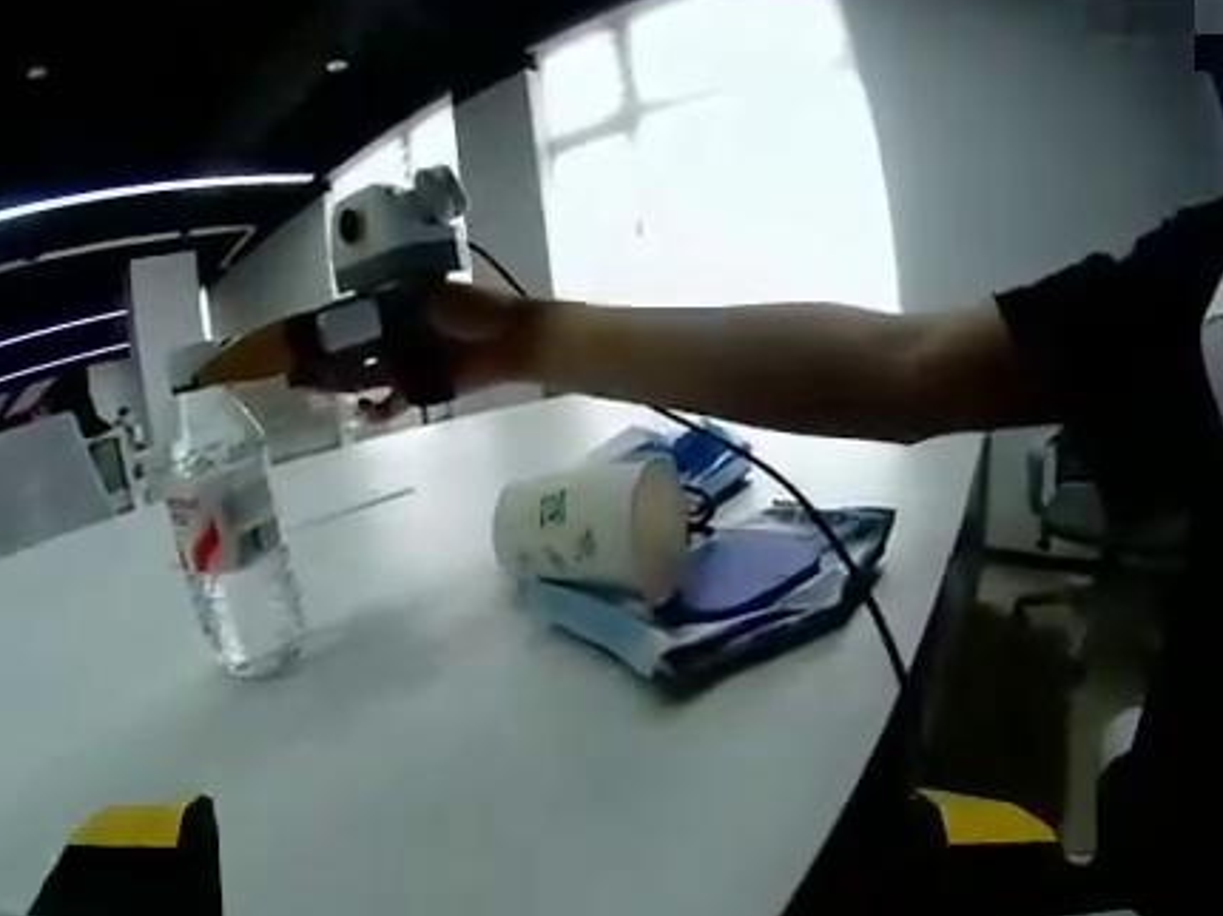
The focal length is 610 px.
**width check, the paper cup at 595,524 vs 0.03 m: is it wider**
Yes

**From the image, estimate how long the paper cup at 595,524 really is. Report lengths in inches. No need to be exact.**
4 in or so.

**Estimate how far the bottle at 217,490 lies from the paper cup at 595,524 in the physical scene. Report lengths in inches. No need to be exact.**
It comes to 7 in.

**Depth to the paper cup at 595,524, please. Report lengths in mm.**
Somewhere near 272 mm.

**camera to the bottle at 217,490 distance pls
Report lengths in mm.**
Somewhere near 255 mm.

